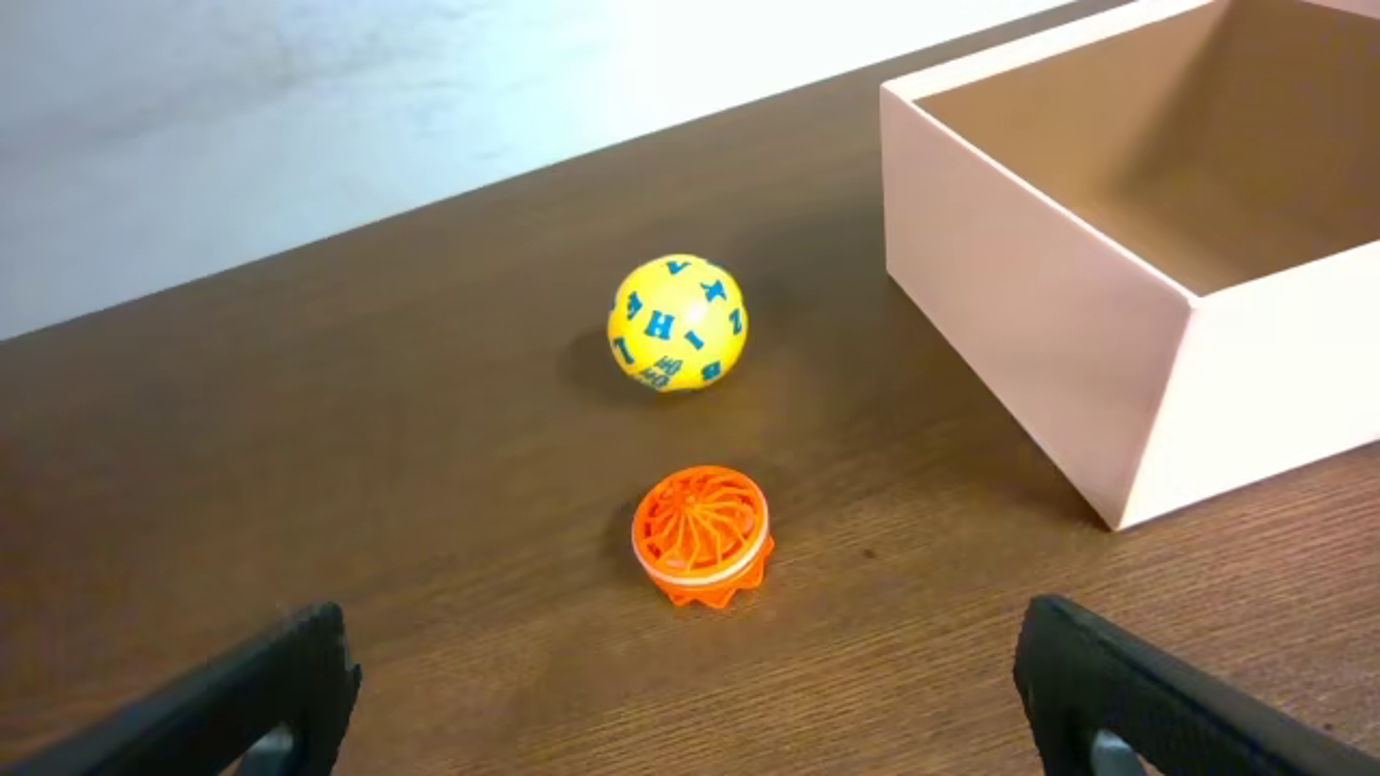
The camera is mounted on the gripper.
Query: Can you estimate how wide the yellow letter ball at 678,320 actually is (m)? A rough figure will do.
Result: 0.06 m
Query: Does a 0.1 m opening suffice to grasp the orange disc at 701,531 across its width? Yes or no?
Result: yes
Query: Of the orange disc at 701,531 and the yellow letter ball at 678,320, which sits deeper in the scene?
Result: the yellow letter ball
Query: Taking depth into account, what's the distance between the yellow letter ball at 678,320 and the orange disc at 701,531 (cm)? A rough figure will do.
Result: 10 cm
